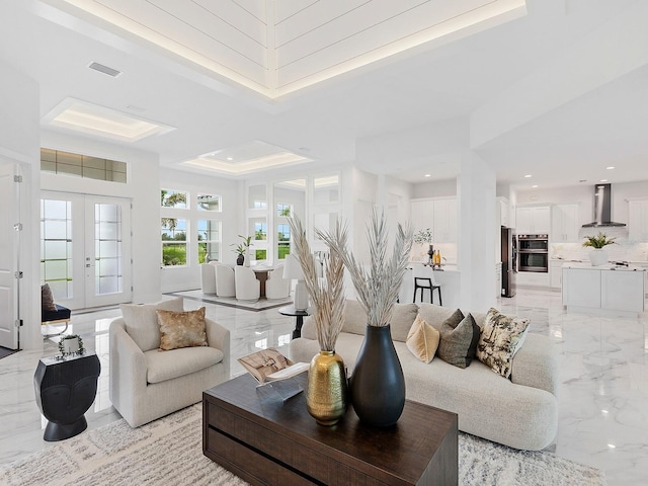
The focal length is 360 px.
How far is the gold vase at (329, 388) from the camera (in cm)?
167.5
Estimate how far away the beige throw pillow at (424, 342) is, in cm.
277.1
